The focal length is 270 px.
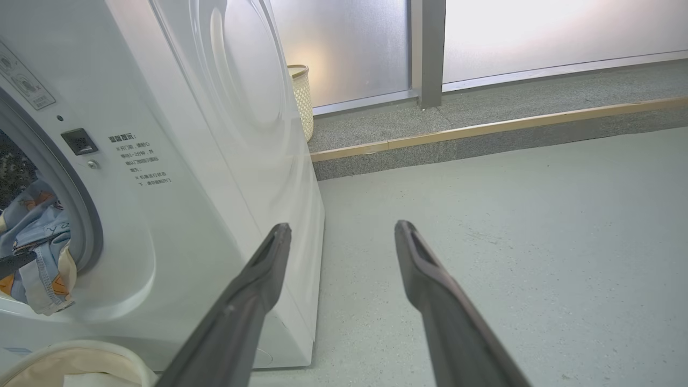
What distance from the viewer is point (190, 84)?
0.233m

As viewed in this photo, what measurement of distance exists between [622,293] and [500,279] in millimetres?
233

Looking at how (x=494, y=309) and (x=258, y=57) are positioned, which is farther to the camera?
(x=494, y=309)

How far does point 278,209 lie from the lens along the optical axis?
0.427 metres

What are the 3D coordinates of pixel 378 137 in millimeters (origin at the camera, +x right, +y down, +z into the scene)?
(141, -205, 990)

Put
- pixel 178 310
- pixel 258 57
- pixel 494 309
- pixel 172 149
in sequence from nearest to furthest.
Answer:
pixel 172 149 → pixel 178 310 → pixel 258 57 → pixel 494 309

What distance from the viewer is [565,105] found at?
948mm

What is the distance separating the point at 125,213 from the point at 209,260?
0.100 m

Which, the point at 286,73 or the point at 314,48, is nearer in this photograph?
the point at 286,73

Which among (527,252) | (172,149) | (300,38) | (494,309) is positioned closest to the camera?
(172,149)

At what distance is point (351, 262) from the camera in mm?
695

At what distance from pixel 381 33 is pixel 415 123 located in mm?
381

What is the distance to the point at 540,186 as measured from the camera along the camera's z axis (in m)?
0.810

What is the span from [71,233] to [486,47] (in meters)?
1.369

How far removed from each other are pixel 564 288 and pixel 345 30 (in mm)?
1066

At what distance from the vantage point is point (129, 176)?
0.228 metres

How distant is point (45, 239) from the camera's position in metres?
0.307

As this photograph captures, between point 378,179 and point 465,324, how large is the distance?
0.934m

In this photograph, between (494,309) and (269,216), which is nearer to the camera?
(269,216)

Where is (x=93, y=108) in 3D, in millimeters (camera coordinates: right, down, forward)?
(-187, -63, 194)

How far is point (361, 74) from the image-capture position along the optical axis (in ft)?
3.707

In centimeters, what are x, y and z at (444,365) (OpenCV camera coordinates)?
(2.6, 4.3, 6.5)

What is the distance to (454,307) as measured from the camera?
71 millimetres
